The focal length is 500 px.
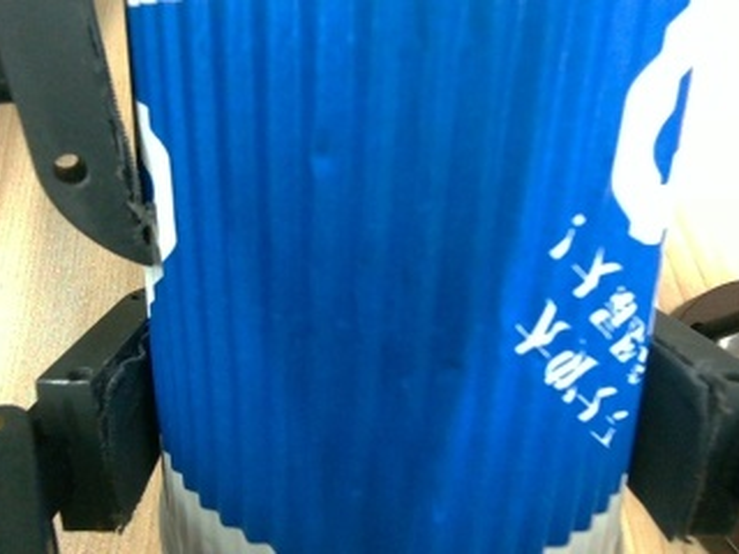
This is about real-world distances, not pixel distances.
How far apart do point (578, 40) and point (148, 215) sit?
0.051 m

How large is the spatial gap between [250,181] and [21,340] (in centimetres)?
13.0

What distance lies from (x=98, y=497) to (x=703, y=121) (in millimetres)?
265

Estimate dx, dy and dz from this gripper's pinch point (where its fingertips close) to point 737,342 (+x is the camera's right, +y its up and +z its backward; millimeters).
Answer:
(109, -11, -44)

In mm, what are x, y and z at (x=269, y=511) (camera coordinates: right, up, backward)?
(-12, -28, -60)

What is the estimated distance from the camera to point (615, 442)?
2.54 inches

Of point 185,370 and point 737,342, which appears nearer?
point 185,370

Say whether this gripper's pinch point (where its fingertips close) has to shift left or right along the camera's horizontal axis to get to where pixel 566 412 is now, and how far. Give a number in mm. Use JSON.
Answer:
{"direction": "right", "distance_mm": 23}

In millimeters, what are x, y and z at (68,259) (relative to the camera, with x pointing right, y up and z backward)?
(-95, 5, -149)

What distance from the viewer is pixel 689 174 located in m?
0.216

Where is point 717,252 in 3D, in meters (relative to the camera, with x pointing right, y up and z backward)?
(0.132, 0.009, -0.201)

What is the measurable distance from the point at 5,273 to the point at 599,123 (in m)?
0.164

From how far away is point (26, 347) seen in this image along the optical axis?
137 millimetres

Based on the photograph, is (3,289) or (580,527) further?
(3,289)

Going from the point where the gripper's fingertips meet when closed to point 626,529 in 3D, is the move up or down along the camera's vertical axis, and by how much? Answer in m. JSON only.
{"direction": "down", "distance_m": 0.064}

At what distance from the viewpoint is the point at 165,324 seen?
0.060 m

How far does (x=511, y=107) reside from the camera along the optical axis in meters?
0.045

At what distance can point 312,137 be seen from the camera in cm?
4.5

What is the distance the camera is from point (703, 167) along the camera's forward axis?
0.718 feet

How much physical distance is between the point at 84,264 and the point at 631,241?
0.151 m

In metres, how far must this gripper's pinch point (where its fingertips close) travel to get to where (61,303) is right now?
0.098

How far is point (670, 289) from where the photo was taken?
0.626ft

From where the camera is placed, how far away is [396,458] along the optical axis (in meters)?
0.055
